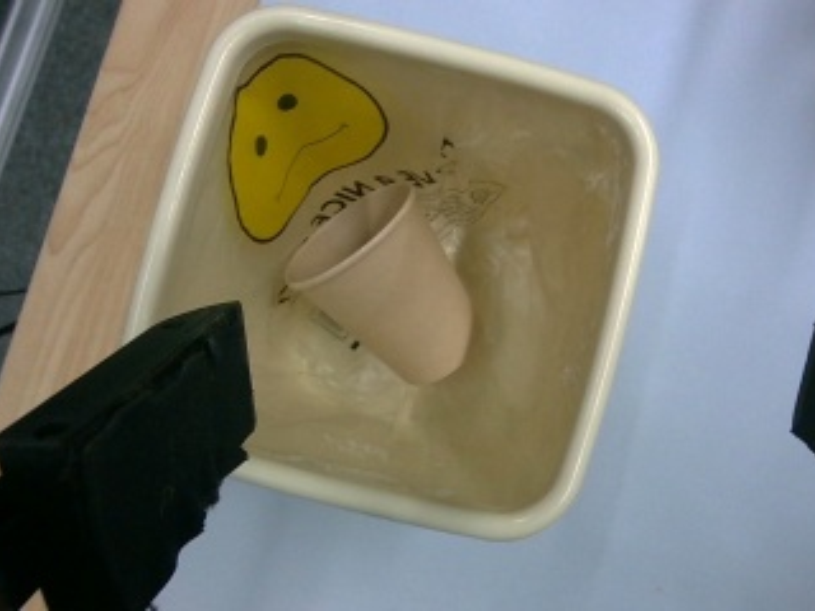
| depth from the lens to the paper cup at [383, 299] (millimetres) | 248 |
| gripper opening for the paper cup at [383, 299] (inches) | 2.5 |
